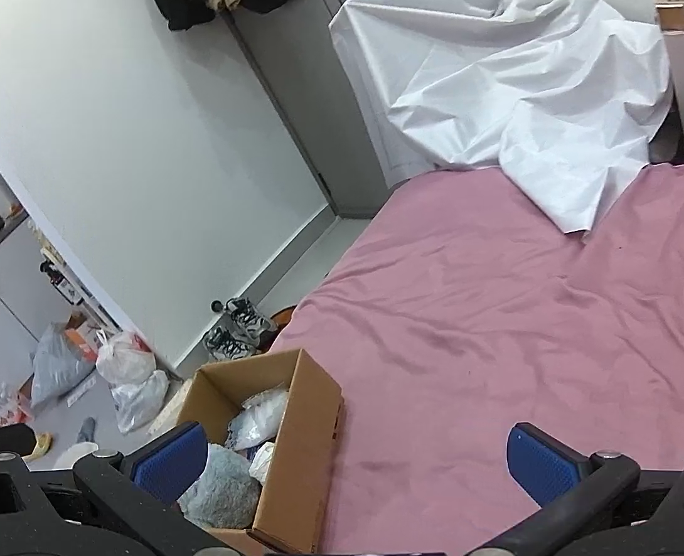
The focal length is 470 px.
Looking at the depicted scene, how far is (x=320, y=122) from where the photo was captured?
1674mm

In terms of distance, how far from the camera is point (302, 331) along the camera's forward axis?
651 mm

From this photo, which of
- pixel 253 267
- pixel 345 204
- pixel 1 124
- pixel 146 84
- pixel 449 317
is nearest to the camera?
pixel 449 317

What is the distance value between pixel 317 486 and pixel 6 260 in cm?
240.9

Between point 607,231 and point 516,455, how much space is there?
482mm

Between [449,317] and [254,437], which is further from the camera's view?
[449,317]

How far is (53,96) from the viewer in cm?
115.5

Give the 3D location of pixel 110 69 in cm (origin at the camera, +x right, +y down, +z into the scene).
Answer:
(-74.1, -68.0, 127.2)

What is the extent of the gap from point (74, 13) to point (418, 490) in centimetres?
157.9

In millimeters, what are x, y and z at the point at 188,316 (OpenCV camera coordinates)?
(-536, 129, 1575)

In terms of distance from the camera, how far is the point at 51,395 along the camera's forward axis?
73.85 inches

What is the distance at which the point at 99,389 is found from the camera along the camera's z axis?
1801 mm

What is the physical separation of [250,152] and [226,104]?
8.08 inches

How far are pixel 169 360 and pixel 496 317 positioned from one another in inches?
51.37

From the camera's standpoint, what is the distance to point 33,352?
2.160 meters

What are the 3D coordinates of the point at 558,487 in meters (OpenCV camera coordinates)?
(0.050, 0.048, 0.092)

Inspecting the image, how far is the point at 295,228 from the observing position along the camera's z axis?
6.124 feet

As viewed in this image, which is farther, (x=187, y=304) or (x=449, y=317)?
(x=187, y=304)

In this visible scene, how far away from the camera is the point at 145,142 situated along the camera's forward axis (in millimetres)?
1400

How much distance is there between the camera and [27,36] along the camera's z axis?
1049 millimetres

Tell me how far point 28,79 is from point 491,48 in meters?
1.273

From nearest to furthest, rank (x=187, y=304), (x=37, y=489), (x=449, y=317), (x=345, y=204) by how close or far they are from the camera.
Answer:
(x=37, y=489)
(x=449, y=317)
(x=187, y=304)
(x=345, y=204)

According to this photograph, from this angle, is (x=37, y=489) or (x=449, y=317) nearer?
(x=37, y=489)
